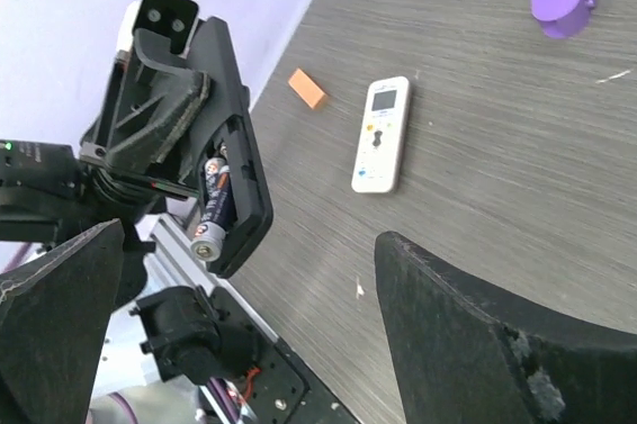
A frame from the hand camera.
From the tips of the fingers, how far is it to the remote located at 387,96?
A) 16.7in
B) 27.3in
A) 16.7in
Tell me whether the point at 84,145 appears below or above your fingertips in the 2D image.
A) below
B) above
B) above
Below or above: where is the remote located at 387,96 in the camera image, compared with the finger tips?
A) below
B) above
B) above
